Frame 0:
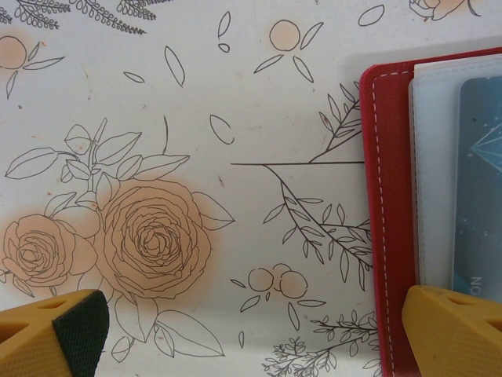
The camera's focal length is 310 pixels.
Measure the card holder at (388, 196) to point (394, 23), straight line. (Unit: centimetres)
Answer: 5.1
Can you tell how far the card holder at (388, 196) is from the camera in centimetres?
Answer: 9.1
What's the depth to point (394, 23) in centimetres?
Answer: 9.0
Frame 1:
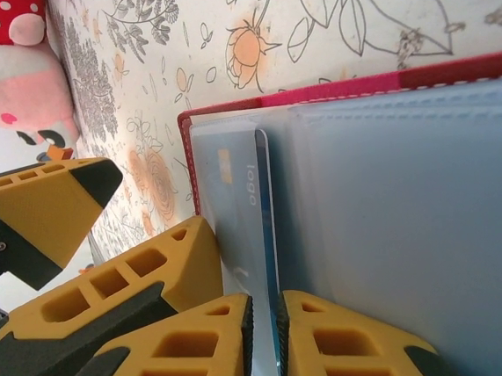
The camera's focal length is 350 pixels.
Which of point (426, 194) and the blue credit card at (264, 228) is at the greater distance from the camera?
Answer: blue credit card at (264, 228)
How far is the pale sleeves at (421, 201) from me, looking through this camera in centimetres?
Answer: 6.1
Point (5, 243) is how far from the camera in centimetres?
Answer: 17.1
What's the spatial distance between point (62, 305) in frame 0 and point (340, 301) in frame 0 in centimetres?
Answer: 8.1
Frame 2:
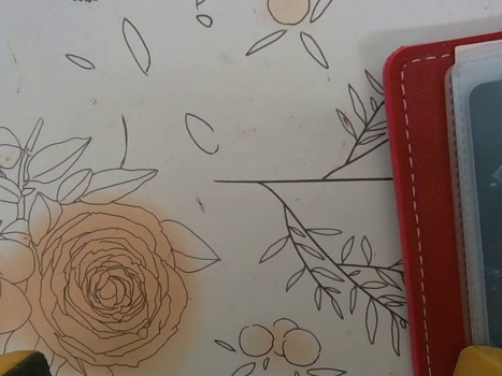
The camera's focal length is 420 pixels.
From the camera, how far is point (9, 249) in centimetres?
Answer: 10.1
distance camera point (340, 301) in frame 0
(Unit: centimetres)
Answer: 9.9
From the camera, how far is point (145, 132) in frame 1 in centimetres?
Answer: 19.8
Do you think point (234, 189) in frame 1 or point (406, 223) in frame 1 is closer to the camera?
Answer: point (406, 223) in frame 1
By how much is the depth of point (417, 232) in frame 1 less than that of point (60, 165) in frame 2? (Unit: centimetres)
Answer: 3.7
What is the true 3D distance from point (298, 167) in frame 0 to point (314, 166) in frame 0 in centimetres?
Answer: 0.5
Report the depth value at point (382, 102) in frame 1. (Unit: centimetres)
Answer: 6.3
